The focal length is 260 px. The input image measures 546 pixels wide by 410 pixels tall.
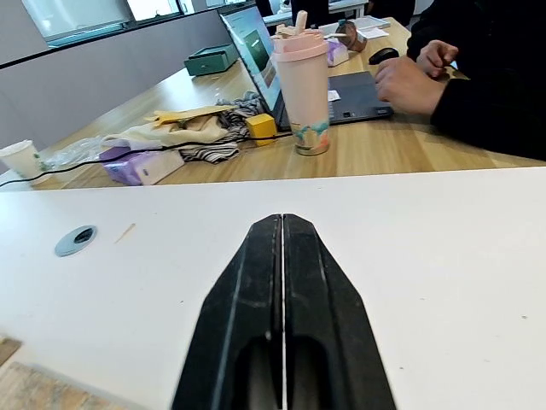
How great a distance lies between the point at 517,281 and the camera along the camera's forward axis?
0.218 meters

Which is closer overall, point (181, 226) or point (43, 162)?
point (181, 226)

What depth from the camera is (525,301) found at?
0.204 m

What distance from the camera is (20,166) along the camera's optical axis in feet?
1.905

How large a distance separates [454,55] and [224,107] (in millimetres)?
485

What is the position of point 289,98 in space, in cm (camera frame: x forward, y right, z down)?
(40.6, 1.9, -18.2)

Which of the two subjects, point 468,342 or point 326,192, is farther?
point 326,192

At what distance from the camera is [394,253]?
0.862 feet

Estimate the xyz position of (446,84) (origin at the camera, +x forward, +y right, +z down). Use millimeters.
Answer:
(417, 272, -209)

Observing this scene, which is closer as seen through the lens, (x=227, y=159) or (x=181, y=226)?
(x=181, y=226)

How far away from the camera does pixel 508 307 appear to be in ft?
0.669

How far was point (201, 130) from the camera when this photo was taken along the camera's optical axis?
0.512 m

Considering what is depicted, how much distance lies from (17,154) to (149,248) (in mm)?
509

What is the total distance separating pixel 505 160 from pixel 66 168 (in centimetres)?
84.1

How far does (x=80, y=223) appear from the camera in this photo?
0.406m

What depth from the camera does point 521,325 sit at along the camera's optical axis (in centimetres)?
19.2

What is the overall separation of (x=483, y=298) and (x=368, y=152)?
286 millimetres

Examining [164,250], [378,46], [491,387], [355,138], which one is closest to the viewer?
[491,387]

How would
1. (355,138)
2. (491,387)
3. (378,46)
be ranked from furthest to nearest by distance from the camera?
(378,46) → (355,138) → (491,387)

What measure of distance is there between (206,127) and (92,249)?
0.299 metres

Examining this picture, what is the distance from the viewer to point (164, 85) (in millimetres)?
1156

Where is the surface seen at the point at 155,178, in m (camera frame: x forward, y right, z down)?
(0.491, -0.231, -0.070)

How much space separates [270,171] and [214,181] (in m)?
0.103
